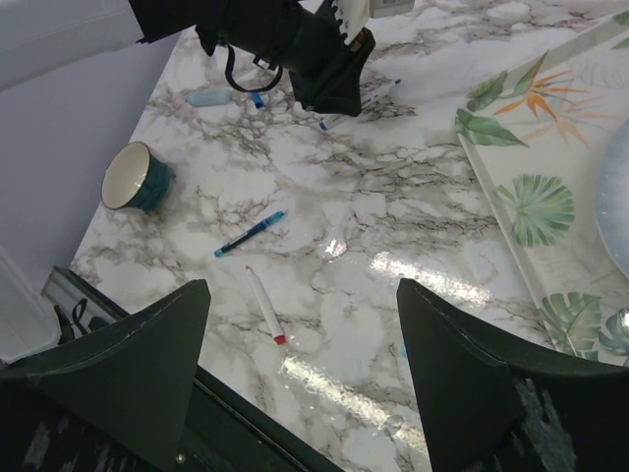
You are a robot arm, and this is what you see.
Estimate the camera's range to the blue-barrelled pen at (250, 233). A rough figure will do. Approx. 50 centimeters
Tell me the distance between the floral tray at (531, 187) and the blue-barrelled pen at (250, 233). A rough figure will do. Approx. 33 centimeters
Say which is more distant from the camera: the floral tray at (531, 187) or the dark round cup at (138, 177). The dark round cup
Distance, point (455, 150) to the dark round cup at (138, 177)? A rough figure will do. Approx. 45 centimeters
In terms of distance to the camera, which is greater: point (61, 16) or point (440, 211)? Point (440, 211)
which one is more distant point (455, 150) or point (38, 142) Point (38, 142)
